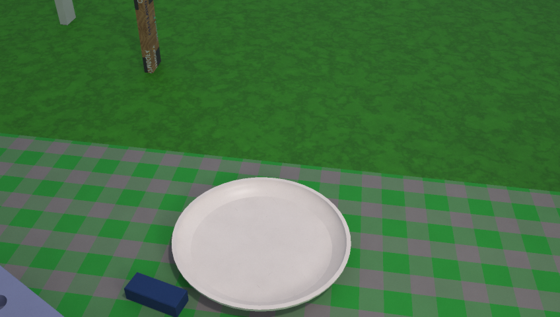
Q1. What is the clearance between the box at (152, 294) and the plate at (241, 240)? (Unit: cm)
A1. About 0.6 centimetres

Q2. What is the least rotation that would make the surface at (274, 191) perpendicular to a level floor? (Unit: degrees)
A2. About 58 degrees

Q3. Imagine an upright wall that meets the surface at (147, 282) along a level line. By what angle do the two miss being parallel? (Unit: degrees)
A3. About 90 degrees

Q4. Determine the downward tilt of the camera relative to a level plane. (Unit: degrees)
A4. About 38 degrees

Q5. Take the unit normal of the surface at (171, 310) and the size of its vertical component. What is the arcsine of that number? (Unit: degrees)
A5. About 1 degree

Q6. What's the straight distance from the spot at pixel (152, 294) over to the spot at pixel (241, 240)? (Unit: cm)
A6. About 11.0 centimetres

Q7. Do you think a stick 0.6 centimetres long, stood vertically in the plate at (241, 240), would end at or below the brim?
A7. Yep

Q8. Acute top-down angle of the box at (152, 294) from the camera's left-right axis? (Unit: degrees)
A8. About 22 degrees

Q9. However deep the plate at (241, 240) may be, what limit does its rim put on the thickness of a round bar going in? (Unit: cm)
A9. About 17.3 centimetres

